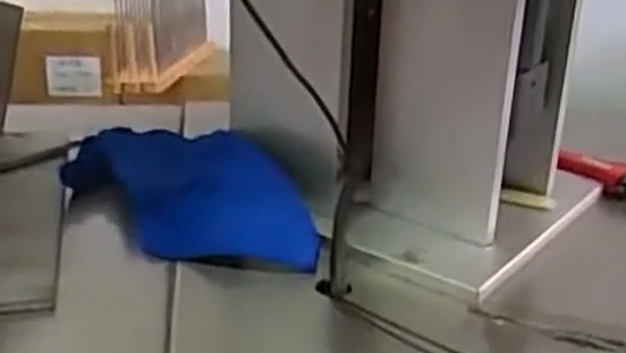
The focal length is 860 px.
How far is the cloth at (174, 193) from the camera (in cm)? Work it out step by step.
Endpoints: (62, 183), (306, 206)
Physical size ≈ 18.1 cm
Size in pixels = sqrt((306 - 62)^2 + (206 - 183)^2) = 245 px
Distance = focal length * physical size / size in pixels = 860 * 18.1 / 245 = 63.5 cm
